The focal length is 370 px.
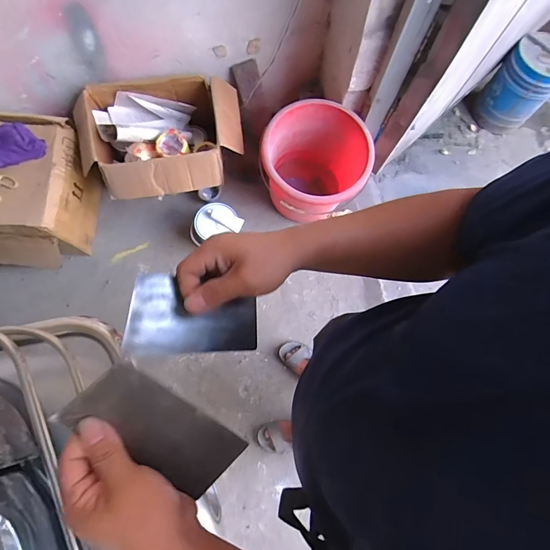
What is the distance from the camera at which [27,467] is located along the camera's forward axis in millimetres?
478

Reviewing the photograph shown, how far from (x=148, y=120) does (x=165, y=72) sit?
200 mm

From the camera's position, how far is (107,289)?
1.40 m

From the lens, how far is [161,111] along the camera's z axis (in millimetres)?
1322

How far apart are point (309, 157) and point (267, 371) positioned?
867 mm

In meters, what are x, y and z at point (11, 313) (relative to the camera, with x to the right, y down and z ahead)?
(-0.950, 0.140, 1.312)

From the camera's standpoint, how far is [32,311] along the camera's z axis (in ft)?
4.34

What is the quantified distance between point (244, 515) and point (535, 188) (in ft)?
4.27

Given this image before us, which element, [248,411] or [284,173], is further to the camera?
[284,173]

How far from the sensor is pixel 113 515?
0.25 metres

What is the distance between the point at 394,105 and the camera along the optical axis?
1287 millimetres

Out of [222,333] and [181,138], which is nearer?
[222,333]

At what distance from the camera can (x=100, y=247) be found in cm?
143.9

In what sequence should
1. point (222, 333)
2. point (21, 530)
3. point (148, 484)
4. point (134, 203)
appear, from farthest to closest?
1. point (134, 203)
2. point (21, 530)
3. point (222, 333)
4. point (148, 484)

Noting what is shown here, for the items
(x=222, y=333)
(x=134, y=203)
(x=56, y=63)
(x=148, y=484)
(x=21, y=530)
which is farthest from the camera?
(x=134, y=203)

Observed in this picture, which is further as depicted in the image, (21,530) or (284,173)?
(284,173)

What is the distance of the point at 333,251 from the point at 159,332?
18.6 cm

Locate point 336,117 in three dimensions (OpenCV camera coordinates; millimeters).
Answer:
(223, -571, 1331)

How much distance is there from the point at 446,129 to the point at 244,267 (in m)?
2.09

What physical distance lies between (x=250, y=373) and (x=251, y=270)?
1.08 m

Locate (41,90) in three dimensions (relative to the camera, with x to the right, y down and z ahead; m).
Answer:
(-0.793, -0.625, 1.240)

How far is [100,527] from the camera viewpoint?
0.24 metres

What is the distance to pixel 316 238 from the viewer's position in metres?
0.36
